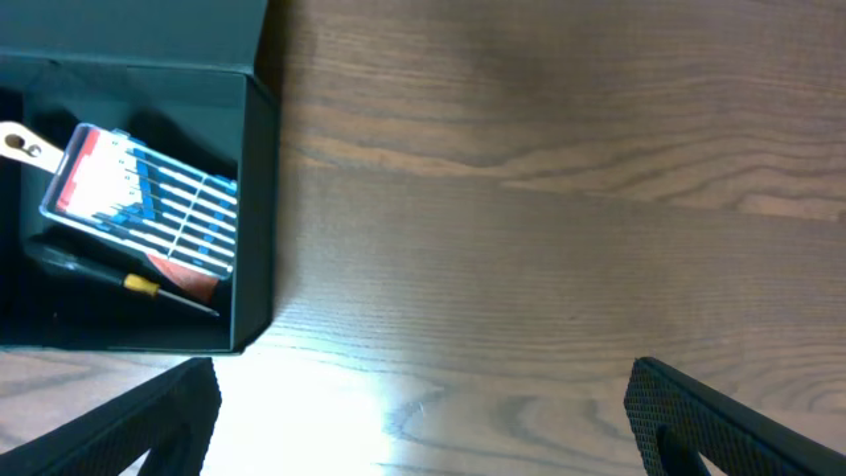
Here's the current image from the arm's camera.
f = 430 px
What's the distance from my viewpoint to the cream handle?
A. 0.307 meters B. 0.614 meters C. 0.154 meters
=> A.
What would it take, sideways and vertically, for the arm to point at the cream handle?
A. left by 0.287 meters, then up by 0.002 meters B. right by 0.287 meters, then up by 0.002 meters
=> A.
